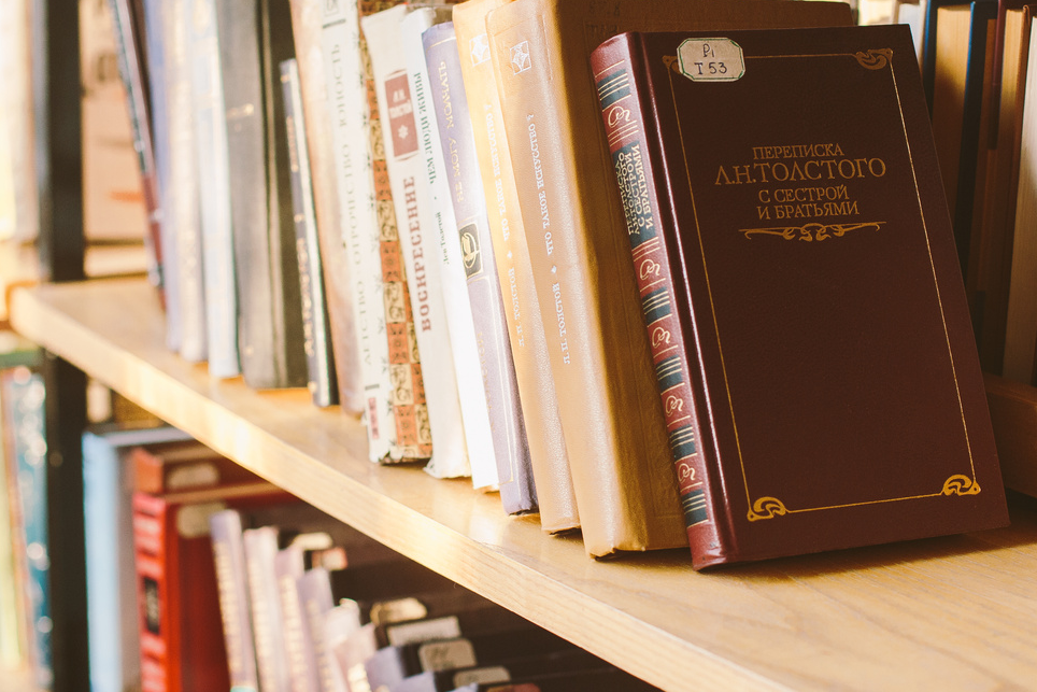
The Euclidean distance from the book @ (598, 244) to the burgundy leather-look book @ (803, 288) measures 8 centimetres.
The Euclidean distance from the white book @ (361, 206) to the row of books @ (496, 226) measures 10 centimetres.
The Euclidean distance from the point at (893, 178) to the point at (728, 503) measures 14 centimetres.
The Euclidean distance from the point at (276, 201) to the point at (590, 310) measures 23 centimetres.
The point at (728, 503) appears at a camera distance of 75 centimetres.
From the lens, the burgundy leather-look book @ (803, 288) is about 76 centimetres away.
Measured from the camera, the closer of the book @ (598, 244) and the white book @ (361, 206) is the book.
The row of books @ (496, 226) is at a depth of 80 centimetres.
